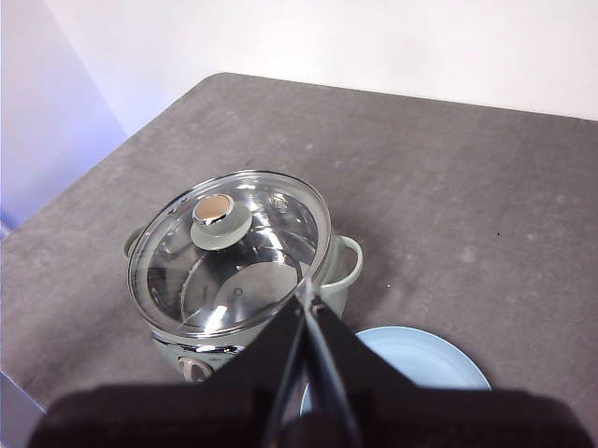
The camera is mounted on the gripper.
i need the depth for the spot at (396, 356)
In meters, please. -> 0.48 m
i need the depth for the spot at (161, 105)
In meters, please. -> 1.38 m
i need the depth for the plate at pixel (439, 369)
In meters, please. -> 0.47 m
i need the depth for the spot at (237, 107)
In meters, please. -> 0.96 m
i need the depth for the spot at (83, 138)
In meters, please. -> 1.54 m
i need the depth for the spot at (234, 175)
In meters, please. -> 0.54 m
